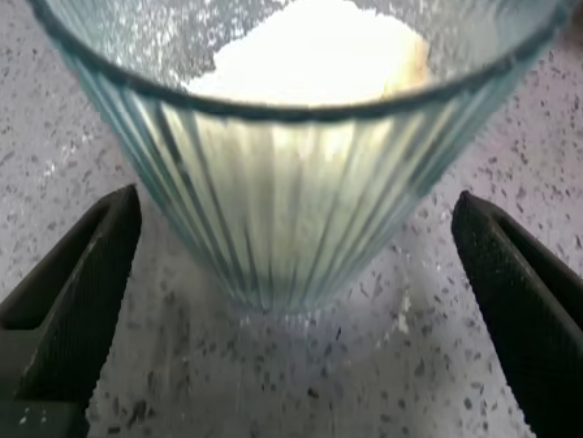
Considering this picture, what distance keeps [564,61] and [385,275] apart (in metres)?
0.140

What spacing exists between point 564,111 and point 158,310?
187mm

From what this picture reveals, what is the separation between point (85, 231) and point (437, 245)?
12.0cm

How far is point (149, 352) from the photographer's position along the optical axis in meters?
0.136

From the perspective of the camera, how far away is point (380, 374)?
13.7cm

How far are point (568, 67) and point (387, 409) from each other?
6.91 inches

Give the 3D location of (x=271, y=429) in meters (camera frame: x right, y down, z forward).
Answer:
(-0.006, 0.064, 0.128)

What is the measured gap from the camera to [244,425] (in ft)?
0.419

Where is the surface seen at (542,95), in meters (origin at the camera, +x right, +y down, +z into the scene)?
(0.110, -0.054, 0.193)

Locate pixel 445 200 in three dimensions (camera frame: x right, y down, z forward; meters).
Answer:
(0.059, -0.007, 0.167)

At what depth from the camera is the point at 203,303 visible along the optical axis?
0.144 meters

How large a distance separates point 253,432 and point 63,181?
4.74 inches

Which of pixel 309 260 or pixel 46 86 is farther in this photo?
pixel 46 86

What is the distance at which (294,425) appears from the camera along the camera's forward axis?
12.8 centimetres

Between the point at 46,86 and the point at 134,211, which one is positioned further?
the point at 46,86

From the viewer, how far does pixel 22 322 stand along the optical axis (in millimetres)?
73

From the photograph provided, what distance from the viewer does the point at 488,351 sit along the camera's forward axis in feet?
0.464

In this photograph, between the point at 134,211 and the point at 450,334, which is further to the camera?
the point at 450,334

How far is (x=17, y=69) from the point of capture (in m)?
0.192

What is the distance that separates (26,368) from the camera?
0.209ft

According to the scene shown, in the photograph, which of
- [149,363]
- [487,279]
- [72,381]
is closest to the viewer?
[72,381]

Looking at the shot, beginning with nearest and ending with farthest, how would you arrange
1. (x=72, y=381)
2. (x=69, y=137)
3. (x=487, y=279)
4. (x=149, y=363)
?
1. (x=72, y=381)
2. (x=487, y=279)
3. (x=149, y=363)
4. (x=69, y=137)

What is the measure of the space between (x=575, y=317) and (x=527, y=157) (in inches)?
4.36
